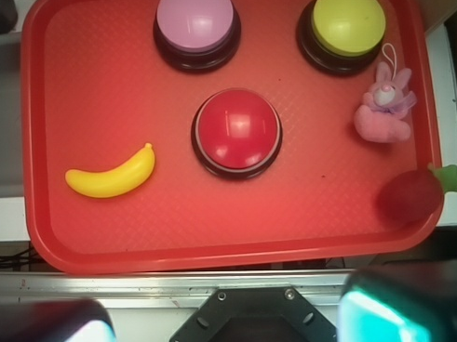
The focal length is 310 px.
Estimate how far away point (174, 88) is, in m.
0.301
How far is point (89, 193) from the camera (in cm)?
28.5
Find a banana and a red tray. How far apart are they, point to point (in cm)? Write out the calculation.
Banana: at (113, 175), depth: about 27.8 cm
Red tray: at (51, 249), depth: about 28.8 cm
Gap in the image plane: about 9.6 cm
Depth gap = 28.8 - 27.8 = 1.0 cm
Distance = sqrt(gap in the image plane^2 + depth gap^2) = sqrt(9.6^2 + 1.0^2) = 9.7 cm
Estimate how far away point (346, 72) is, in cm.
30.0
